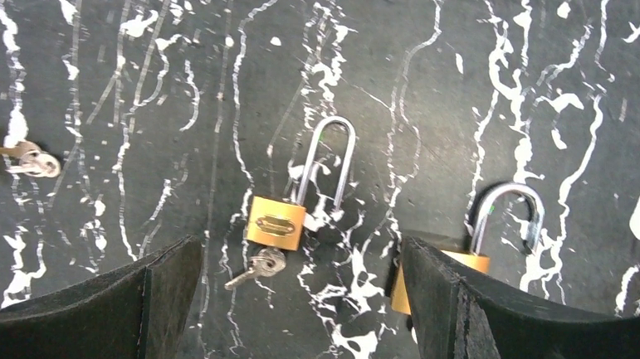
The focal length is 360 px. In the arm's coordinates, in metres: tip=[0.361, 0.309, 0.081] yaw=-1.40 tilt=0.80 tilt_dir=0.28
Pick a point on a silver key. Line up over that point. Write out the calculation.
Silver key: pixel (267, 261)
Where the gripper would land: (315, 223)
Error right in the image ≈ -0.027 m
Error up in the image ≈ -0.022 m
Image right, in the arm's axes = (cos(yaw), sin(yaw)) = (cos(-1.40), sin(-1.40)) = (0.170, -0.985)
Image up, in the arm's axes = (-sin(yaw), cos(yaw)) = (0.985, 0.170)
Move = error right * image right + error up * image up = -0.027 * (0.170, -0.985) + (-0.022) * (0.985, 0.170) = (-0.026, 0.023) m
Goal = tip + move = (0.361, 0.309) + (-0.026, 0.023) = (0.335, 0.332) m
Length of the move = sqrt((-0.026)^2 + 0.023^2) = 0.035 m
Lined up to begin with (within 0.02 m)? 0.035 >= 0.02, so no
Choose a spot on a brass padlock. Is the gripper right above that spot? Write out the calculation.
Brass padlock: pixel (275, 224)
Where the gripper would land: (315, 223)
Error right in the image ≈ -0.021 m
Error up in the image ≈ 0.002 m
Image right, in the arm's axes = (cos(yaw), sin(yaw)) = (cos(-1.40), sin(-1.40)) = (0.170, -0.985)
Image up, in the arm's axes = (-sin(yaw), cos(yaw)) = (0.985, 0.170)
Move = error right * image right + error up * image up = -0.021 * (0.170, -0.985) + 0.002 * (0.985, 0.170) = (-0.002, 0.021) m
Goal = tip + move = (0.361, 0.309) + (-0.002, 0.021) = (0.359, 0.330) m
Length of the move = sqrt((-0.002)^2 + 0.021^2) = 0.021 m
Lined up (within 0.02 m)? 0.021 >= 0.02, so no
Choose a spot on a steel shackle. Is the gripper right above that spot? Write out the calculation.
Steel shackle: pixel (334, 119)
Where the gripper would land: (315, 223)
Error right in the image ≈ 0.011 m
Error up in the image ≈ 0.059 m
Image right, in the arm's axes = (cos(yaw), sin(yaw)) = (cos(-1.40), sin(-1.40)) = (0.170, -0.985)
Image up, in the arm's axes = (-sin(yaw), cos(yaw)) = (0.985, 0.170)
Move = error right * image right + error up * image up = 0.011 * (0.170, -0.985) + 0.059 * (0.985, 0.170) = (0.060, -0.001) m
Goal = tip + move = (0.361, 0.309) + (0.060, -0.001) = (0.421, 0.308) m
Length of the move = sqrt(0.060^2 + (-0.001)^2) = 0.060 m
Lined up (within 0.02 m)? 0.060 >= 0.02, so no
